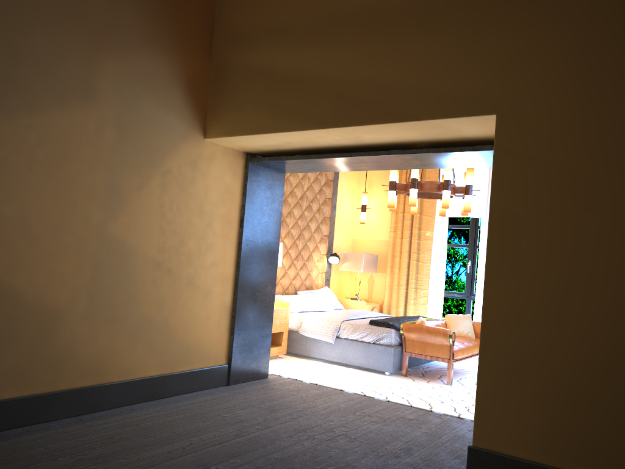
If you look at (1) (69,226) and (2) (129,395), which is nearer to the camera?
(1) (69,226)

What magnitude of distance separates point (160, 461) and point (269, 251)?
266 centimetres

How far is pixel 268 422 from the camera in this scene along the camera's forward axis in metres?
4.01

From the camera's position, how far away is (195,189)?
4634 mm

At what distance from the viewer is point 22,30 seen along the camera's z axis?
3366 millimetres

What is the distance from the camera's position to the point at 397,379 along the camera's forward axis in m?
5.95

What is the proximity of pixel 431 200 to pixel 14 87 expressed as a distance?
627 cm

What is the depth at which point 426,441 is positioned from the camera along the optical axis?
388cm

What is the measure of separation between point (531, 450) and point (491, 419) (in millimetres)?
264

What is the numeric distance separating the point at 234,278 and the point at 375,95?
2224 millimetres

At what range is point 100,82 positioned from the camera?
3.83 meters

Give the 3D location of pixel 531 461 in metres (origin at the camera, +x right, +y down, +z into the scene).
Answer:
(1.23, 1.21, 3.04)

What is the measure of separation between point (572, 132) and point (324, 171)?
2.60 m

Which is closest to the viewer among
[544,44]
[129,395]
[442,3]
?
[544,44]

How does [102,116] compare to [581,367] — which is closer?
[581,367]

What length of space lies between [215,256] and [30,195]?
174 cm

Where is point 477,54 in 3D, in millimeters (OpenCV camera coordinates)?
(1036, -1199, 3394)

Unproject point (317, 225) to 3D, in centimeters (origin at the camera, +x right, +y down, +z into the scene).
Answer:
(7, -32, 821)

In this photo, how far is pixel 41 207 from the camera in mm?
3526

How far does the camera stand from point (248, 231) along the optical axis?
5173 millimetres

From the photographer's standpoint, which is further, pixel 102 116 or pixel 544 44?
pixel 102 116

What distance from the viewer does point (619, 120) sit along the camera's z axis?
115 inches

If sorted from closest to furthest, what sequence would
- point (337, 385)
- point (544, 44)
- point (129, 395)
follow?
1. point (544, 44)
2. point (129, 395)
3. point (337, 385)
